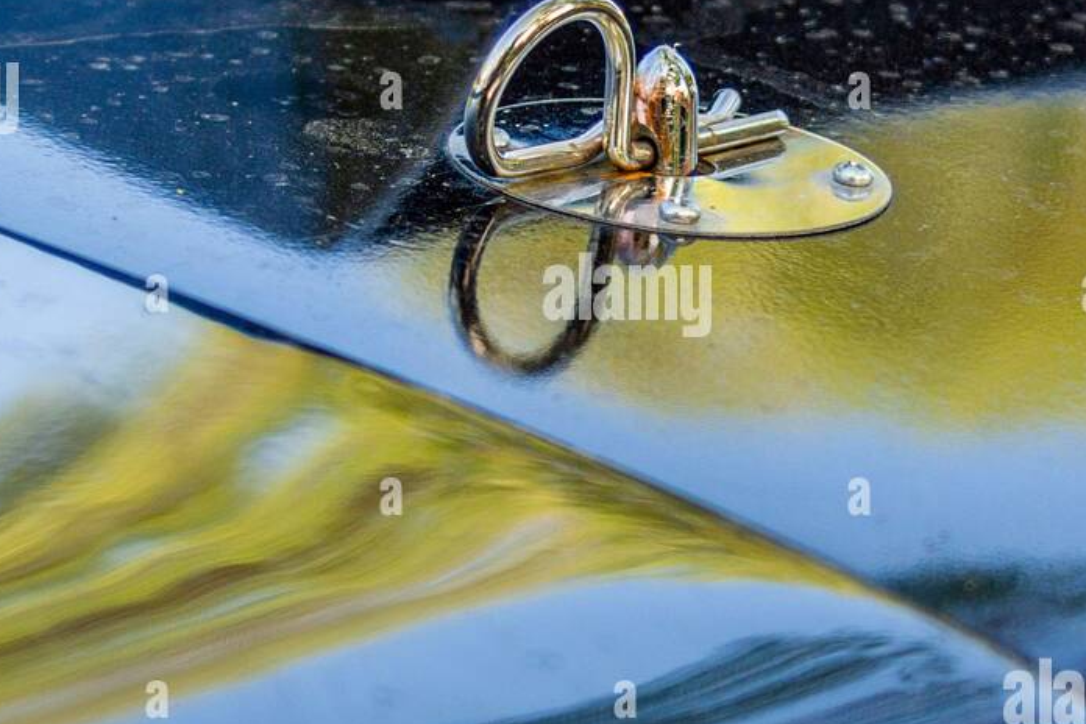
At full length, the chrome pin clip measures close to seven centimetres.
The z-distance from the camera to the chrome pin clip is fifty-six centimetres.
